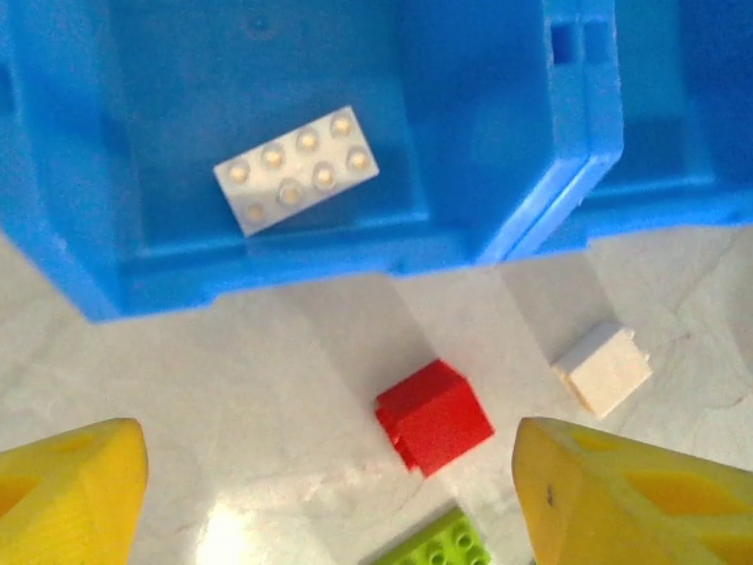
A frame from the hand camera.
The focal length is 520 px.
If the white lego at [322, 158] were moved halfway toward the green lego at [451, 542], would it then be left of the green lego at [451, 542] in the camera's view? yes
Does moving the white lego at [322, 158] a short way to the left in the image take it farther from the green lego at [451, 542]? yes
